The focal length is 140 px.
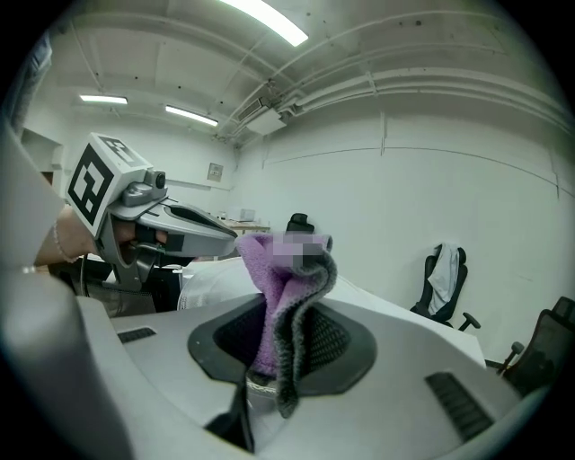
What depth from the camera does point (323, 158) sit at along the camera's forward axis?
2.01 m

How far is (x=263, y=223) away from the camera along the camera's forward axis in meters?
3.10

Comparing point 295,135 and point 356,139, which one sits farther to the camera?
point 295,135

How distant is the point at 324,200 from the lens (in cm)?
199.0

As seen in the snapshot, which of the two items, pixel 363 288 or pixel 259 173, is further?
pixel 259 173

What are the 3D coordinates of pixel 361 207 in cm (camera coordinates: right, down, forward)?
(93.9, -26.8, 159.4)

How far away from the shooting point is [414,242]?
113.1cm

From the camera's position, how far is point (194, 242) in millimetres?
117

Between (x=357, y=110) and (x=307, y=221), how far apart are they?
1.98m

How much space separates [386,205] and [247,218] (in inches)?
92.58

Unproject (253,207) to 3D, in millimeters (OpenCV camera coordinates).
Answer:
(-883, -550, 3461)

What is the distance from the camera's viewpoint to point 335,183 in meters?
1.87

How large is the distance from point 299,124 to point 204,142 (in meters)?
3.16

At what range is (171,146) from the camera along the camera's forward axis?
2905 millimetres

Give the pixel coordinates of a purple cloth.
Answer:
(275,278)

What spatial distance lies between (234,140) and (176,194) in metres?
2.56

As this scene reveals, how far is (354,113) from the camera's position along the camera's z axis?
1.60 meters

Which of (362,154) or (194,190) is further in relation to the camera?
(194,190)
